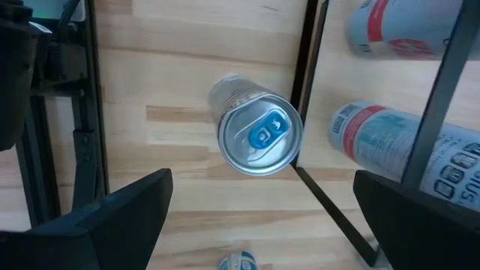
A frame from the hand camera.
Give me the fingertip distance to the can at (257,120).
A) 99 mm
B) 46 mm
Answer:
B)
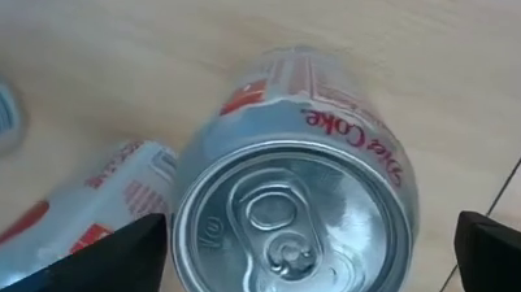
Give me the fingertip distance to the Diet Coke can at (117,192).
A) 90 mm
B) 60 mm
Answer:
A)
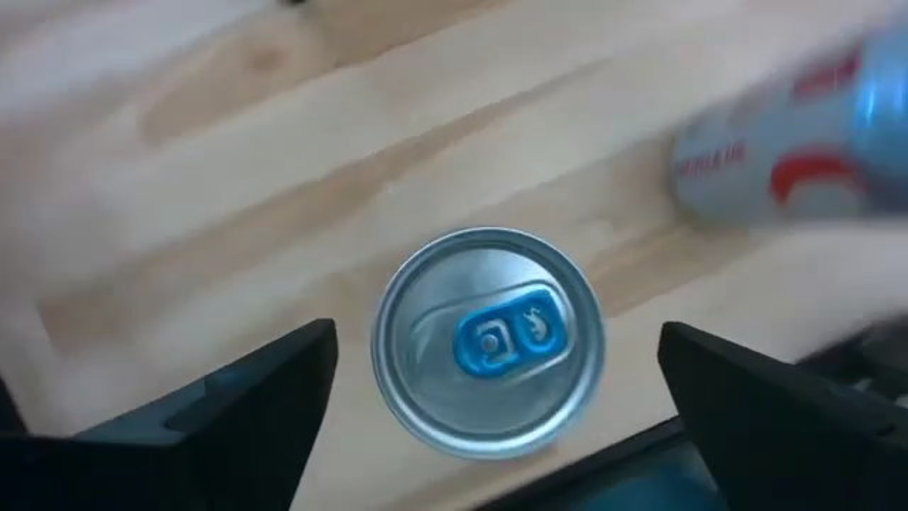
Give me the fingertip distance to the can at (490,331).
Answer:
6 mm
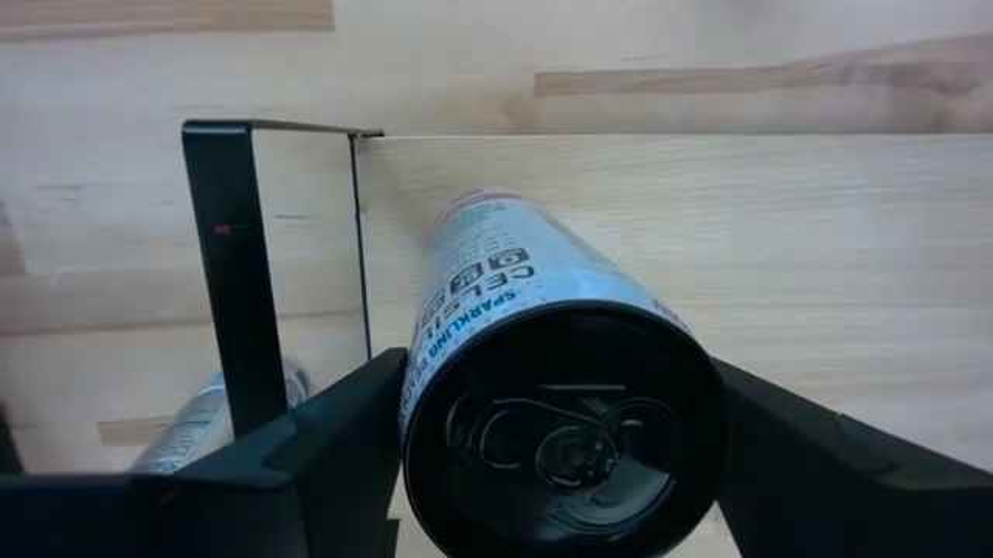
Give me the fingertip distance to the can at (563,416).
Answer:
25 mm
